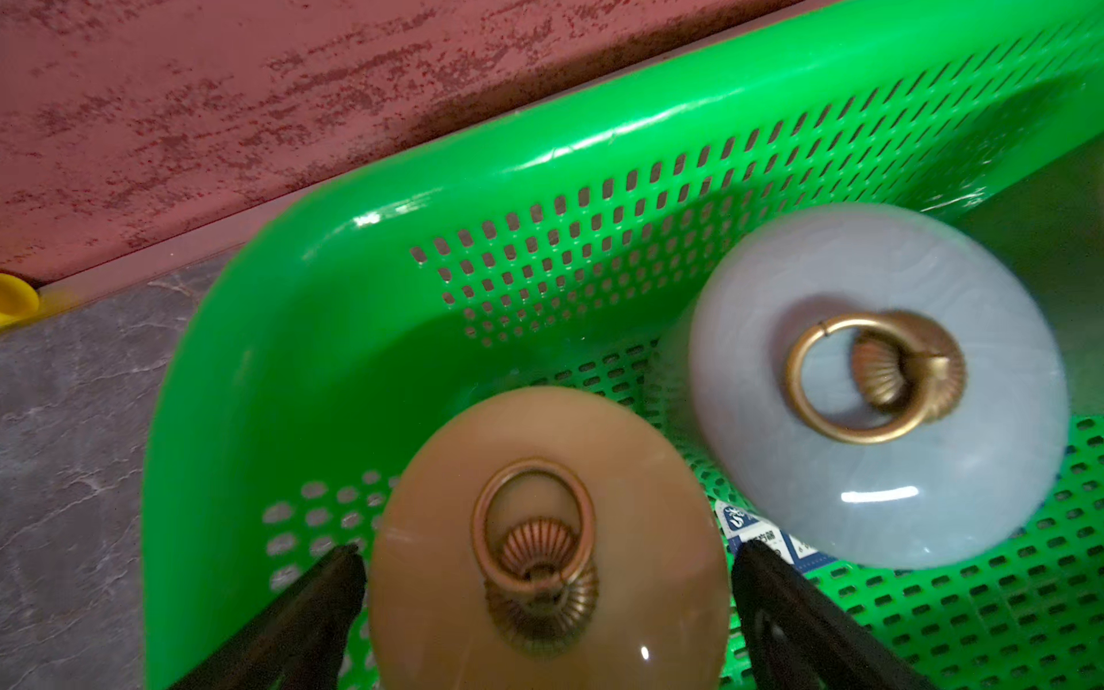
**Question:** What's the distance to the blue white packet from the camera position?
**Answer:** 6.4 in

